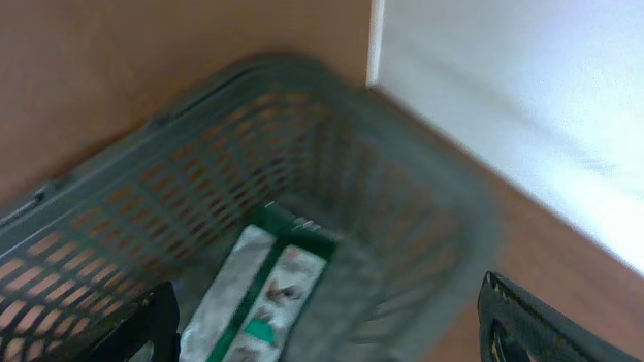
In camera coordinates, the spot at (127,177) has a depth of 31.9cm.
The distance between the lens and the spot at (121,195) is 32.6cm.
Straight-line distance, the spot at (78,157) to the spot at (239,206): 20.4cm.
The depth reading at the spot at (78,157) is 36.2cm.
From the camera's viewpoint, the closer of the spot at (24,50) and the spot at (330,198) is the spot at (24,50).
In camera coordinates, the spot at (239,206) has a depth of 49.0cm.
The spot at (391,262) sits 45.5cm from the camera.
